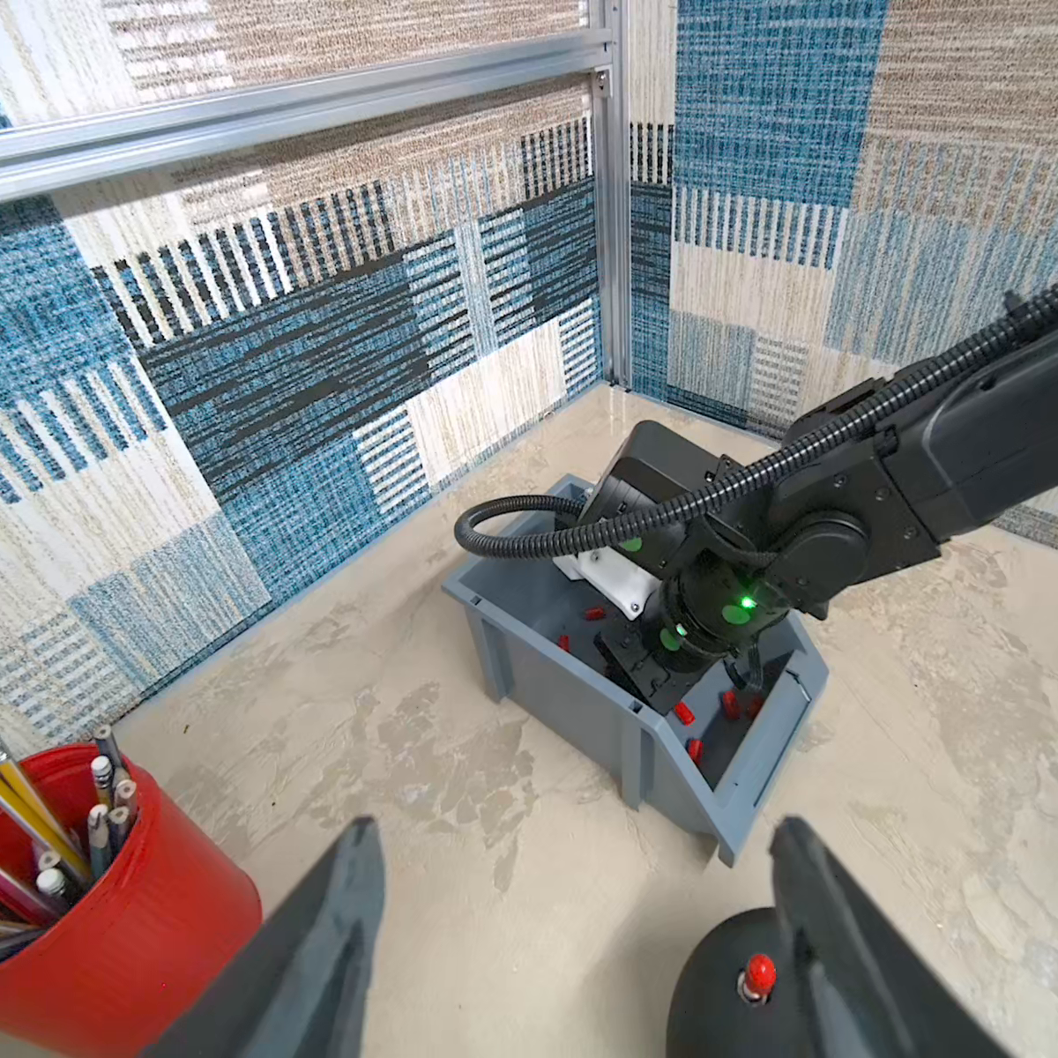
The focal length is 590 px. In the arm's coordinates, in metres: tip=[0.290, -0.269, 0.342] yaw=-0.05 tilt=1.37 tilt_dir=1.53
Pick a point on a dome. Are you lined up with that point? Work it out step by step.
Dome: at (717, 999)
Spot straight below the gripper: below the picture
Error right in the picture ≈ 0.041 m
Error up in the picture ≈ 0.038 m
Picture right, in the arm's axes = (cos(yaw), sin(yaw)) = (cos(-0.05), sin(-0.05)) = (0.999, -0.050)
Picture up, in the arm's axes = (-sin(yaw), cos(yaw)) = (0.050, 0.999)
Move = error right × picture right + error up × picture up = 0.041 × (0.999, -0.050) + 0.038 × (0.050, 0.999) = (0.043, 0.036) m
New position = tip + move = (0.290, -0.269) + (0.043, 0.036) = (0.333, -0.233) m
Distance to move = √(0.043² + 0.036²) = 0.056 m
Lined up (within 0.02 m)? 0.056 ≥ 0.02, so no
